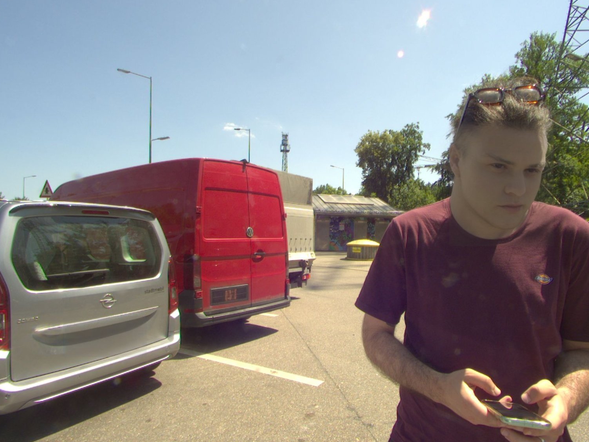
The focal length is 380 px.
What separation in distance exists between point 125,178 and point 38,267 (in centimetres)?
320

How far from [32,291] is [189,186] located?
240 cm

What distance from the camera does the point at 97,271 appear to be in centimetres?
325

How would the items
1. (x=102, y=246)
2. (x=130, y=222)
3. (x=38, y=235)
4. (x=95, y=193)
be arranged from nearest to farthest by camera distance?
(x=38, y=235), (x=102, y=246), (x=130, y=222), (x=95, y=193)

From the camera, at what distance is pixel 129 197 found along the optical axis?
5909 mm

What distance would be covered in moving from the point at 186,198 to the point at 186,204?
0.08 m

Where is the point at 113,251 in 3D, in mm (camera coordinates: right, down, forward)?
(-2084, 326, 4304)

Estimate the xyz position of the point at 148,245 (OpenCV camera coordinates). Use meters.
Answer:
(-1.56, 0.24, 3.97)

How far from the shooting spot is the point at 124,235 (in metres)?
4.37

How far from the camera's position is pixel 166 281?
12.8ft

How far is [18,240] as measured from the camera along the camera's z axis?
292 cm

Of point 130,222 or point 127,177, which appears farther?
point 127,177

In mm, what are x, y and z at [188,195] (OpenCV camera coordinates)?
(-1462, -308, 5042)

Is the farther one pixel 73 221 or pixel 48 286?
pixel 73 221

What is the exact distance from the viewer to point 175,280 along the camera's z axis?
410 centimetres

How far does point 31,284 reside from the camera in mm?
2920

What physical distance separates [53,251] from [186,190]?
1951mm

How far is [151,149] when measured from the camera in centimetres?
2770

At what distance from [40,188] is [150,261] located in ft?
52.2

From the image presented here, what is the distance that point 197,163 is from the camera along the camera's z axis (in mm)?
5089

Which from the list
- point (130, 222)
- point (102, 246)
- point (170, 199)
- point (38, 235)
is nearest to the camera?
point (38, 235)

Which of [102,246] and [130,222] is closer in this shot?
[102,246]

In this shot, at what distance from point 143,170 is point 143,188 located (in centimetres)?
27
